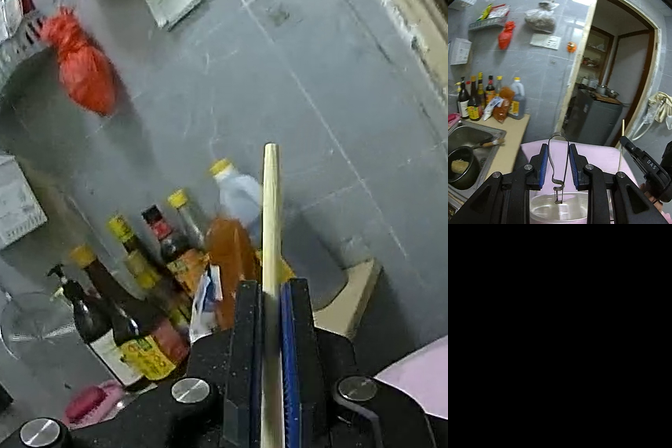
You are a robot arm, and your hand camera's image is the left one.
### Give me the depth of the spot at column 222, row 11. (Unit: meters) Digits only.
0.637

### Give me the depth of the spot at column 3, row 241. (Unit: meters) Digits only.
0.813

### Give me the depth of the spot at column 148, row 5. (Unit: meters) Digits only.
0.679

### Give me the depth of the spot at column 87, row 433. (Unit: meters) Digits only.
0.075

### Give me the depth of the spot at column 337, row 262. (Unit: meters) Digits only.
0.755

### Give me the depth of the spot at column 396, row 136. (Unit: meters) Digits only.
0.613

